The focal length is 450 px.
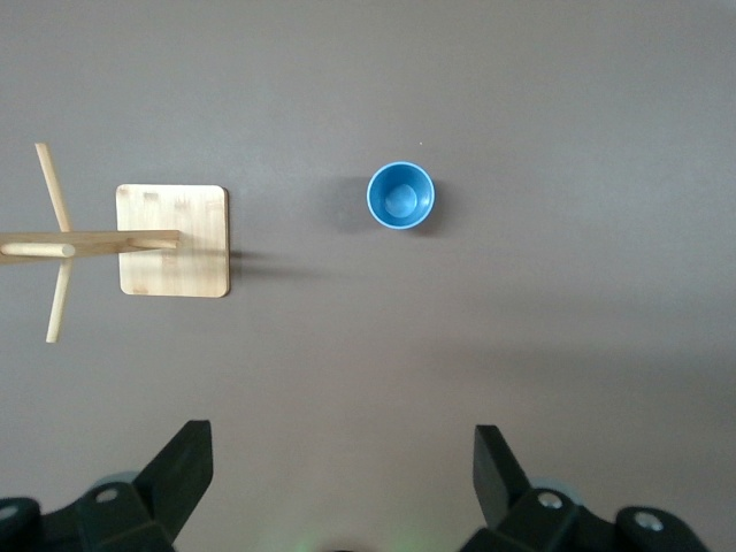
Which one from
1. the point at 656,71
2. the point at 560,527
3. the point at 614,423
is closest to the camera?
the point at 560,527

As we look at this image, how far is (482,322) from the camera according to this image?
63.9 centimetres

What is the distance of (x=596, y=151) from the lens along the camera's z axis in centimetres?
60.4

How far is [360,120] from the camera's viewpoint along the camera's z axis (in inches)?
24.10

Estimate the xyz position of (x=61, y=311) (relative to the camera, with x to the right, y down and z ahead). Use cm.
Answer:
(-30.1, 2.9, 42.9)

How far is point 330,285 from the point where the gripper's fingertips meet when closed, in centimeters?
48.4

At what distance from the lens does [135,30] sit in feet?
2.005

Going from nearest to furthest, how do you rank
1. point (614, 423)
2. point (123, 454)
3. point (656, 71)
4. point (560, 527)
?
point (560, 527) < point (656, 71) < point (614, 423) < point (123, 454)

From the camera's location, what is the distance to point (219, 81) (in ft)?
2.015

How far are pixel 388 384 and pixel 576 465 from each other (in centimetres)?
30.6

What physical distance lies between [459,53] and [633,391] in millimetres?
537

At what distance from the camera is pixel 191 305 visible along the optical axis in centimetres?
65.6

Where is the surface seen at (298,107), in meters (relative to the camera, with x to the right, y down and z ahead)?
(-0.101, -0.240, 0.614)

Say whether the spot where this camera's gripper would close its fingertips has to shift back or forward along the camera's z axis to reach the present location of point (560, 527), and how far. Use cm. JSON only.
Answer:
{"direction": "back", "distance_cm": 6.7}

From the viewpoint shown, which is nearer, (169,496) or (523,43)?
(169,496)

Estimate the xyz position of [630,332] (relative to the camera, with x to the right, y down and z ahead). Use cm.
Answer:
(37.0, 7.4, 63.2)

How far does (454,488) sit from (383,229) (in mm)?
404

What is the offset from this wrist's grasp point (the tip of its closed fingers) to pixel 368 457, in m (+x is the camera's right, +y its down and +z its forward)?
(0.006, 0.204, 0.508)

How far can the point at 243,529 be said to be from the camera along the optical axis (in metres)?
0.697

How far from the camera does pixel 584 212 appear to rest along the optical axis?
614 millimetres

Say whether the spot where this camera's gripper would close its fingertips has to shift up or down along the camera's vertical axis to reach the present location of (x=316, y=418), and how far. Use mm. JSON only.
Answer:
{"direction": "down", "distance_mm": 143}

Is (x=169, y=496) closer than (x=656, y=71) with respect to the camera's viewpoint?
Yes

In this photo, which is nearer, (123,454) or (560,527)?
(560,527)

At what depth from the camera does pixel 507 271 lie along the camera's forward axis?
62.9 cm

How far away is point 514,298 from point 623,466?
0.304 metres

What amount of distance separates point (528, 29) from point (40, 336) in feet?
2.727

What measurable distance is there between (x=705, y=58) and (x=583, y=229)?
267 millimetres
